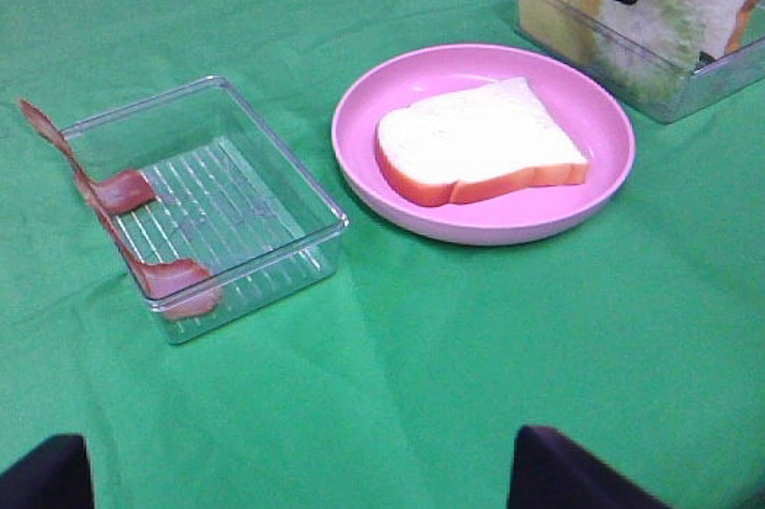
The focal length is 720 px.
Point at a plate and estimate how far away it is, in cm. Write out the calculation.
Location: (532, 213)
Opposite edges: (333, 144), (634, 144)
Size in pixels = 634 - 333 = 301 px
Physical size ≈ 20.8 cm
Distance = focal length · physical size / size in pixels = 720 · 20.8 / 301 = 49.8 cm
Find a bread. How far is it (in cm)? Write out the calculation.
Location: (483, 142)
Opposite edges: (377, 160), (559, 128)
Size in pixels = √((559 - 377)² + (160 - 128)²) = 185 px
Physical size ≈ 13.2 cm
Distance = focal length · physical size / size in pixels = 720 · 13.2 / 185 = 51.4 cm
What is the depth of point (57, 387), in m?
0.431
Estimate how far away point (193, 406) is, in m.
0.417
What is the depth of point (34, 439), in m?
0.409
